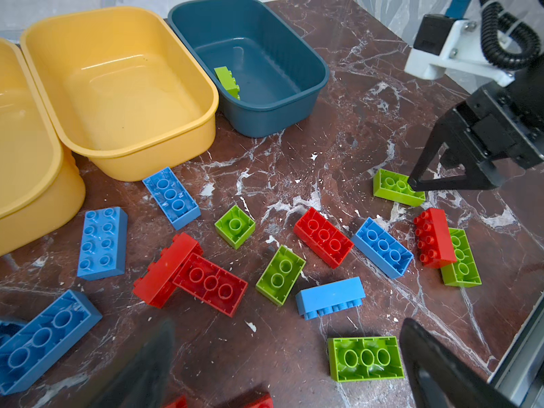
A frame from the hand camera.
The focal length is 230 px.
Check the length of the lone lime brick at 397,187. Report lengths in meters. 0.072 m
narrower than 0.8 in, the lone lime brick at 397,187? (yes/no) no
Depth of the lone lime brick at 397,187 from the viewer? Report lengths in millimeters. 313 mm
